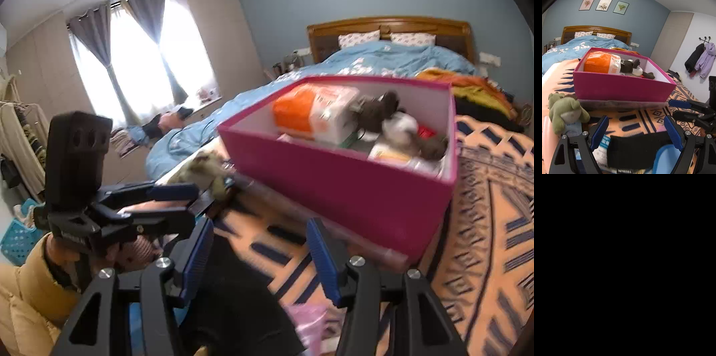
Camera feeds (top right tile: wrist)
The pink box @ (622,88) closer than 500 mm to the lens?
Yes

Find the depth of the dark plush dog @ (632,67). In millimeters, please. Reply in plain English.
About 333 mm from the camera.

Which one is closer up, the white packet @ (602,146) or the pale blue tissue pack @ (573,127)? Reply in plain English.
The closer one is the white packet.

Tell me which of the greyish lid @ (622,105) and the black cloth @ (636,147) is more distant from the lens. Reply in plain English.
The greyish lid is more distant.

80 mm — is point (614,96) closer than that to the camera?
No

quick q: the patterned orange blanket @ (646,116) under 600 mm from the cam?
Yes

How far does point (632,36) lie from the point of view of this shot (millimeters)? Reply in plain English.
The depth is 1905 mm.

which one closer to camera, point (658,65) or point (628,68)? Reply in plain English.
Point (628,68), by the look of it.

